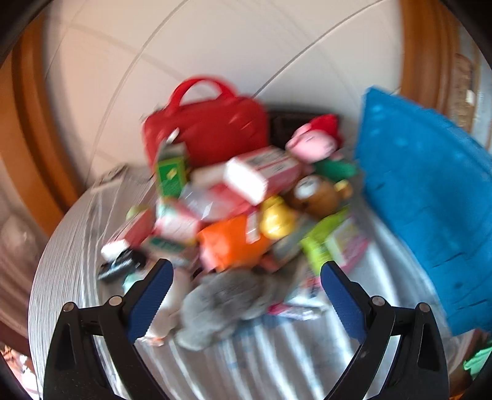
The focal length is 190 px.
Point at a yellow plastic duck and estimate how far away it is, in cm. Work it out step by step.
Position in the image: (277, 224)
Endpoints: (262, 216), (295, 219)
Size in pixels = sqrt((295 - 262)**2 + (219 - 216)**2) = 33 px
Actual size ~ 5.6 cm
Distance from the camera = focal length * actual size / size in pixels = 190 * 5.6 / 33 = 32.2 cm
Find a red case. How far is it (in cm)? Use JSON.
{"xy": [226, 127], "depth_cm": 36.3}
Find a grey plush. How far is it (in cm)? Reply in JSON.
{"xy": [231, 296], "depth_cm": 23.7}
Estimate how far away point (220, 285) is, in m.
0.243
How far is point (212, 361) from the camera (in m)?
0.210
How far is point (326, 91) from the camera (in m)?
0.561
